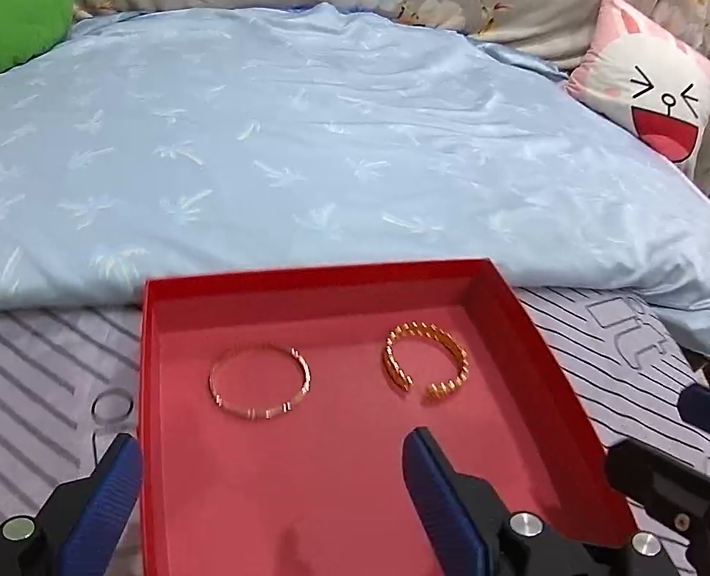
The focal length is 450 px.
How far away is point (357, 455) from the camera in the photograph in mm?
247

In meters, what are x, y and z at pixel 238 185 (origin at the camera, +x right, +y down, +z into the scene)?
(-0.094, -0.086, 0.359)

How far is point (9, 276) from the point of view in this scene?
242 mm

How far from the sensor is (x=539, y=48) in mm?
969

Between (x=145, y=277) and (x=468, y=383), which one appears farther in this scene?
(x=468, y=383)

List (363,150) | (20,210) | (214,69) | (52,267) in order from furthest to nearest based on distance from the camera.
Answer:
(214,69)
(363,150)
(20,210)
(52,267)

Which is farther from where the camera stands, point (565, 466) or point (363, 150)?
point (363, 150)

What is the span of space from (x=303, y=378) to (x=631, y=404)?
26.9 centimetres

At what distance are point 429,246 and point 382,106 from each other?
277 mm

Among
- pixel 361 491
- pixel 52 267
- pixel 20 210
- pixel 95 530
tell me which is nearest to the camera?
pixel 95 530

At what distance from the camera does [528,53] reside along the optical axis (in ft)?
3.203

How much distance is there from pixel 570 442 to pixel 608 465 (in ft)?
0.427

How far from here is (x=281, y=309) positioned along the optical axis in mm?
297

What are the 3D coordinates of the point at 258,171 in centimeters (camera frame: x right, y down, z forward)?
(-8.2, -10.3, 38.0)

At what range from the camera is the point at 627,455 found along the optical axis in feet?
0.396

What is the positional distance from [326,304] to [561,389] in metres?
0.165

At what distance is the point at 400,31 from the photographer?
2.883ft

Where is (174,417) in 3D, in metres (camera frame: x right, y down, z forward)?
(-0.103, 0.075, 0.239)

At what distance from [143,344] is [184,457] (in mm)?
67

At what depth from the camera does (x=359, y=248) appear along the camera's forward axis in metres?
0.331

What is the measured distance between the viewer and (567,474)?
24.3 centimetres

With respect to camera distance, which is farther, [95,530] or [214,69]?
[214,69]

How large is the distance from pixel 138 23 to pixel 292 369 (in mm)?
815
